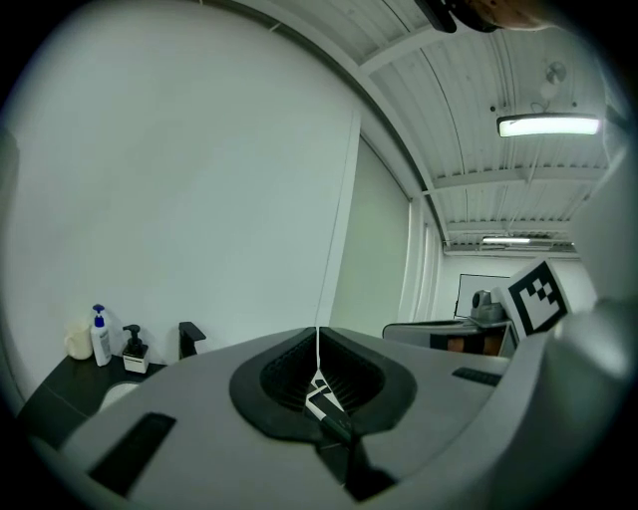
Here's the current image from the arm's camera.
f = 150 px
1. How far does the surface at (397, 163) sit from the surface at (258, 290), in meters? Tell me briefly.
roughly 1.96 meters
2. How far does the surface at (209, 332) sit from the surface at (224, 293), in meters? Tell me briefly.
roughly 0.14 meters
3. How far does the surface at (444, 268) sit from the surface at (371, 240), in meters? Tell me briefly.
roughly 4.63 meters
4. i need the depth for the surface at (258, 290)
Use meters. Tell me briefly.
0.50 meters from the camera.
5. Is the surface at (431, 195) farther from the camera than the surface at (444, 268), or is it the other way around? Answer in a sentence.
My answer is the surface at (444, 268).
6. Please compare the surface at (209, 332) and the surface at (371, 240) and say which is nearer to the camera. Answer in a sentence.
The surface at (209, 332) is nearer.
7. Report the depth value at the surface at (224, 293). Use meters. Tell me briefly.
Maybe 0.43 meters.
